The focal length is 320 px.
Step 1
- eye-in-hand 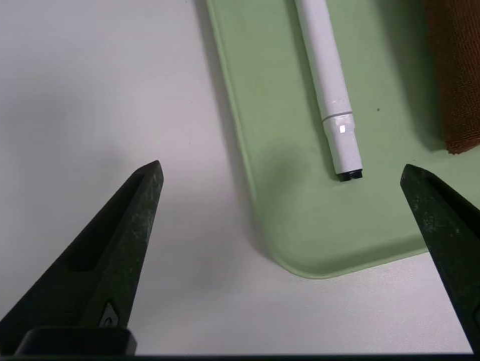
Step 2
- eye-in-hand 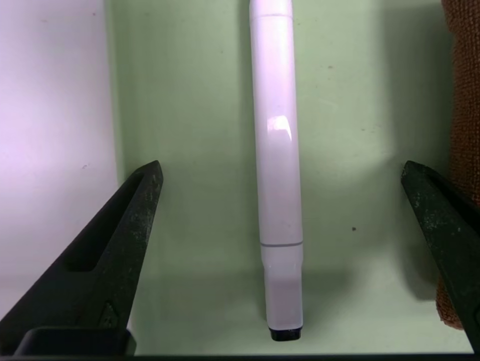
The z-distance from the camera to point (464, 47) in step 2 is 9.4 centimeters.
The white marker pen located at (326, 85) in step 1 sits 17.4 centimeters from the camera.
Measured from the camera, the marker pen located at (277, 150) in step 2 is 11.2 centimeters away.
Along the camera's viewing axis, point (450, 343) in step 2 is 12.5 centimeters out.
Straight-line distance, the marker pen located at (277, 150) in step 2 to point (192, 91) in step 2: 4.3 centimeters.
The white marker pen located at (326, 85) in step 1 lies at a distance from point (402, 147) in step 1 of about 6.1 centimeters.
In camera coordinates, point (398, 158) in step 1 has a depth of 18.8 centimeters.
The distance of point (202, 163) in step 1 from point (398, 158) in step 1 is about 11.6 centimeters.
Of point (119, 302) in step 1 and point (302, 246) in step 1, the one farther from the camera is point (302, 246) in step 1.
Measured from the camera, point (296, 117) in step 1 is 18.6 centimeters away.
